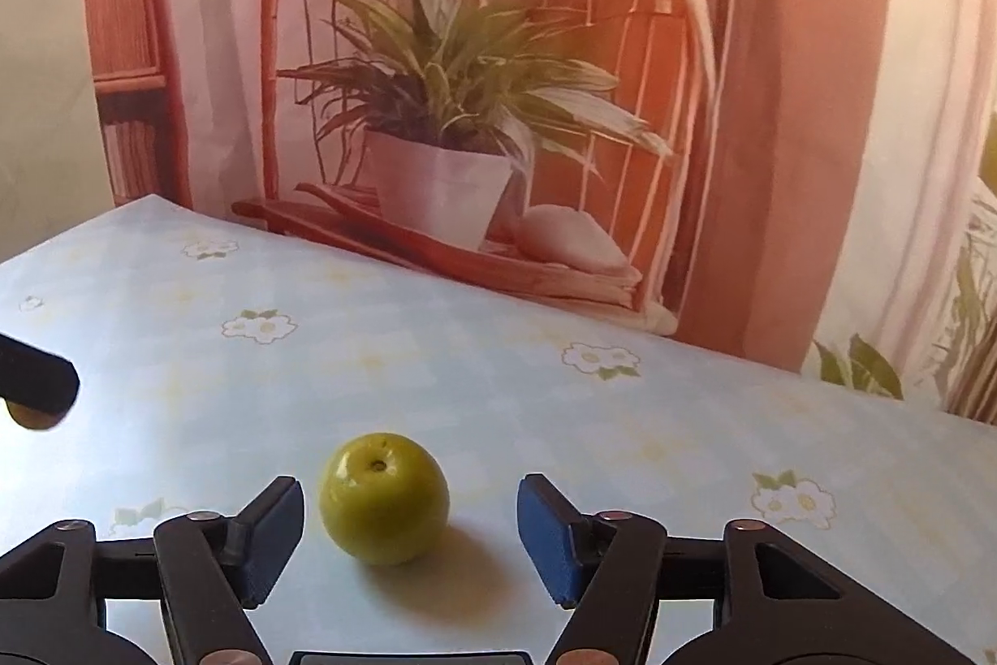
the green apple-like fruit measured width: 4.6 cm
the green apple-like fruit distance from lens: 19.9 cm
